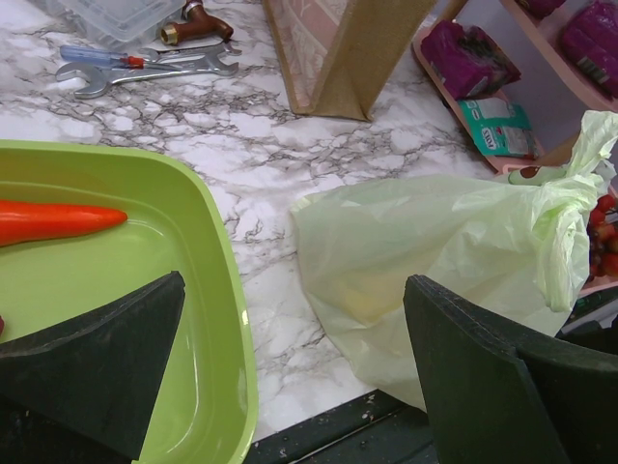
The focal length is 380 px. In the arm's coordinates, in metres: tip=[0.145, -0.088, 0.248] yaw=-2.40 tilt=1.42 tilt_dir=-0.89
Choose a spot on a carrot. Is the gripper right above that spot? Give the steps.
Carrot: at (24, 221)
Spot straight below the gripper: (200, 380)
Offset right in the picture ≈ -0.165 m
Offset up in the picture ≈ 0.108 m
Picture right, in the arm's axes = (cos(yaw), sin(yaw)) = (cos(-2.40), sin(-2.40)) = (-0.737, -0.675)
Picture up, in the arm's axes = (-sin(yaw), cos(yaw)) = (0.675, -0.737)
Move = offset right * picture right + offset up * picture up = -0.165 * (-0.737, -0.675) + 0.108 * (0.675, -0.737) = (0.195, 0.032) m
New position = tip + move = (0.145, -0.088) + (0.195, 0.032) = (0.340, -0.056) m
Distance to move = sqrt(0.195^2 + 0.032^2) = 0.198 m
Lined up (within 0.02 m)? 0.198 >= 0.02, so no
